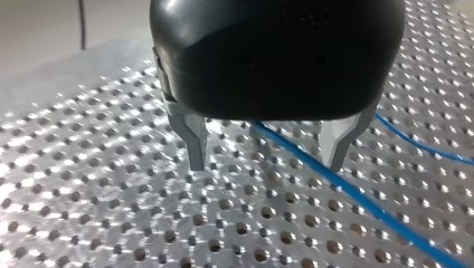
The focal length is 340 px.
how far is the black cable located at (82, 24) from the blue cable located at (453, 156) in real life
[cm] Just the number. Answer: 36.7
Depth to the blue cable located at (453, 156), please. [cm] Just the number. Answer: 25.0
